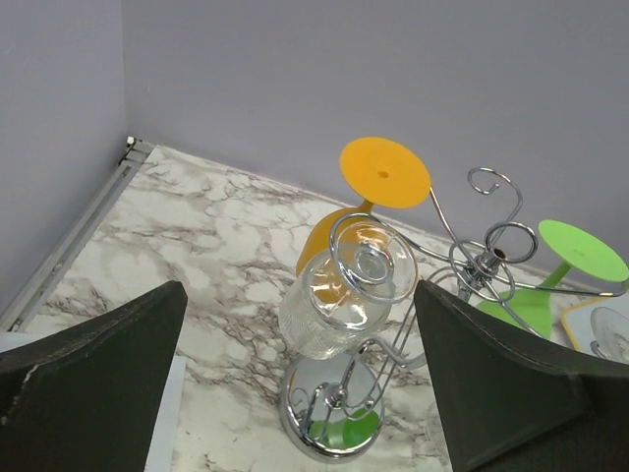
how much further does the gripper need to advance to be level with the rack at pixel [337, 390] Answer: 8.7 cm
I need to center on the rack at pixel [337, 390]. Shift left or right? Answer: right
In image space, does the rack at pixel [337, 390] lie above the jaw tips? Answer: no
